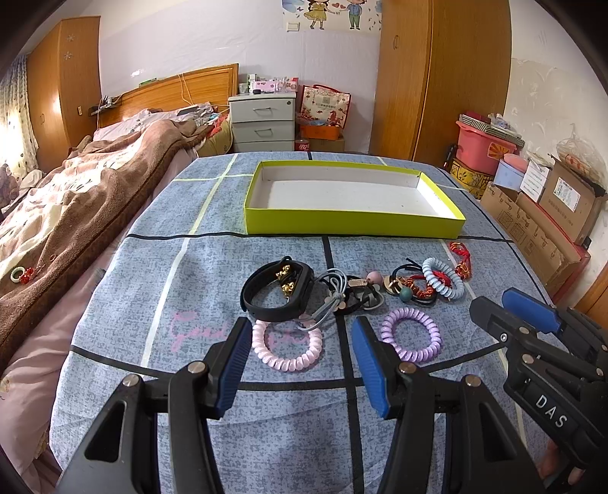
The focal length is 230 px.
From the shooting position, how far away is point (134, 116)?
1.248m

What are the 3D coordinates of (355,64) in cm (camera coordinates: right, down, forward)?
(41.5, -148.5, 125.1)

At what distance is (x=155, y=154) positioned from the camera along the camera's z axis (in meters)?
0.609

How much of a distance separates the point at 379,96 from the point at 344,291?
69.31 inches

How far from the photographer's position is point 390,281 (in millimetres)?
207

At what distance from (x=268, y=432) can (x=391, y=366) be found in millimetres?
93

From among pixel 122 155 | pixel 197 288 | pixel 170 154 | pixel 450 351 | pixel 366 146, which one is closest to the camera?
pixel 450 351

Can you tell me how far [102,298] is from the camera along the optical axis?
179mm

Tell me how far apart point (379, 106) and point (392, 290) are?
1691mm

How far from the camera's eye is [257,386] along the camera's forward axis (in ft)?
0.459

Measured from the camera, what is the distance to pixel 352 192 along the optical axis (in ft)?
1.096

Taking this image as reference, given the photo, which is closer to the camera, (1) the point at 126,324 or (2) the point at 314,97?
(1) the point at 126,324

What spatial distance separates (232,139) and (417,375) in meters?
1.498

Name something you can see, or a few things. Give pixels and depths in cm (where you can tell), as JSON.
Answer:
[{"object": "desk", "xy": [190, 266], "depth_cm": 21.8}, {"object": "empty lime-green shallow cardboard box", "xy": [353, 225], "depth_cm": 24.9}, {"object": "grey cord tie", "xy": [339, 296]}]

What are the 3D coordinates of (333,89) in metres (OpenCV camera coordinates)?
(0.242, -1.252, 1.356)

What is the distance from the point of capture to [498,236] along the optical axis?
0.919ft

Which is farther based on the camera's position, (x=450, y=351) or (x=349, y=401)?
(x=450, y=351)

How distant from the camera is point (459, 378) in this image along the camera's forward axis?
0.448ft
